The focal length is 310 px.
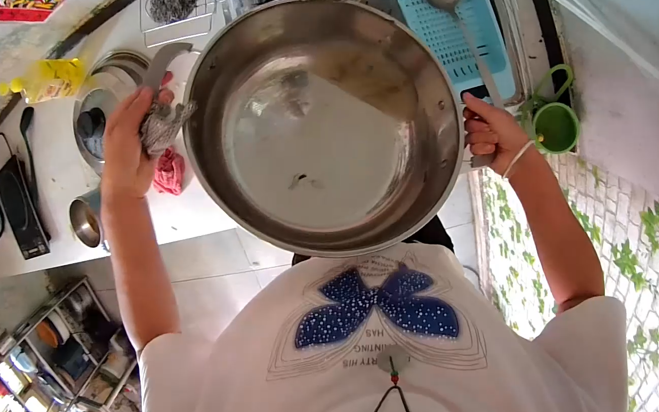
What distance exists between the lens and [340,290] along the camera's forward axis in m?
0.309

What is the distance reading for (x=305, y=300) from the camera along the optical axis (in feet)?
0.969

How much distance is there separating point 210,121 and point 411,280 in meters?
0.301

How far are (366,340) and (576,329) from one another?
19.8cm

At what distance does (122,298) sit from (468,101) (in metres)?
0.495

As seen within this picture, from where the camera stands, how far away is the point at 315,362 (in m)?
0.227

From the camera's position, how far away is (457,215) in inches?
59.71

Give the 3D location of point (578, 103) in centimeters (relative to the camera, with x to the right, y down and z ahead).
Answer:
(49.7, -19.9, 45.2)

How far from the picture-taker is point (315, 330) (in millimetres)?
260

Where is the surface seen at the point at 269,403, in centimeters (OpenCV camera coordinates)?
(-4.8, 15.3, 20.3)

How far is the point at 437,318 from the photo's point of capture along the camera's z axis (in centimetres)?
24.1

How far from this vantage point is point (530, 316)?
953 millimetres

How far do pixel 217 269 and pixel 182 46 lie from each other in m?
1.553

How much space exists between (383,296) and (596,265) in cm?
27.5

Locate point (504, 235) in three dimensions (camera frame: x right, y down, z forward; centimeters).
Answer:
(69.9, 12.8, 110.8)

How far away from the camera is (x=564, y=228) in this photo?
11.39 inches

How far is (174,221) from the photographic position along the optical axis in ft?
2.324
